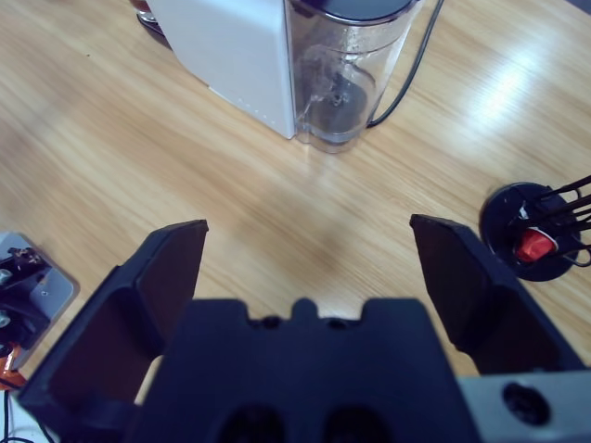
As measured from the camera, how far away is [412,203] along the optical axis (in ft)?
1.028

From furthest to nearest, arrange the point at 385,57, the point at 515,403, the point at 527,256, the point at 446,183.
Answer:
the point at 446,183
the point at 527,256
the point at 385,57
the point at 515,403

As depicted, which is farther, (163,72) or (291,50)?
(163,72)

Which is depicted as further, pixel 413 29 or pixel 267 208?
pixel 413 29

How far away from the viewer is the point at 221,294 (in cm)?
29.6

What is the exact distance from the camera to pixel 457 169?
32.1cm

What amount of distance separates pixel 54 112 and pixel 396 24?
0.414m

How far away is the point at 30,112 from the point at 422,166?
50.0 centimetres

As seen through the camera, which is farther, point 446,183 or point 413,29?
point 413,29

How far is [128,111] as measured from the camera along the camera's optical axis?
1.164ft

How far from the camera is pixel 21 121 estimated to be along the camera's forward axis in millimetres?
358

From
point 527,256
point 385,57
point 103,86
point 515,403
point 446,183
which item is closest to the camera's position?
point 515,403

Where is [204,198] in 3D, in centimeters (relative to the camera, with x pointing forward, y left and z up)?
(32.3, 10.5, 2.6)

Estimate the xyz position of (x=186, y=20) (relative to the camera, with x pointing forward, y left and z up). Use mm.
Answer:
(259, 98, 182)

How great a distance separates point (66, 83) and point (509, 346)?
0.512 metres

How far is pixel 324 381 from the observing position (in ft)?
0.139

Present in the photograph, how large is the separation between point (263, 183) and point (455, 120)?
0.245m

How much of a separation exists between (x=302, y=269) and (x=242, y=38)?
217 mm

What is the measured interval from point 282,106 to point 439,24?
0.890ft

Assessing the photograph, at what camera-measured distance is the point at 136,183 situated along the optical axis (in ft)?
1.086

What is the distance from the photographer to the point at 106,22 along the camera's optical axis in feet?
1.287

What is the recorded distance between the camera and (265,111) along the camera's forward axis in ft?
1.018

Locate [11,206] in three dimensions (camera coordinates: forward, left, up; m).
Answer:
(0.330, 0.339, 0.018)
